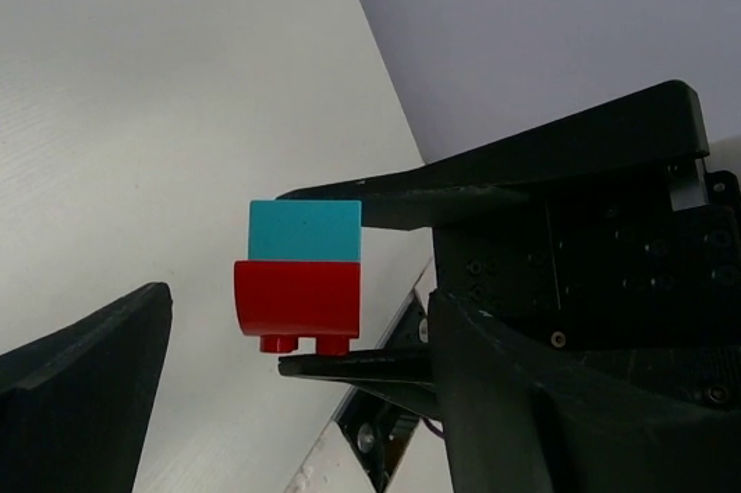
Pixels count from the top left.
tool tip to the joined teal-and-red lego at (297, 287), distance please
Use a full sentence.
The joined teal-and-red lego at (297, 287) lies roughly 0.2 in from the fingertips.
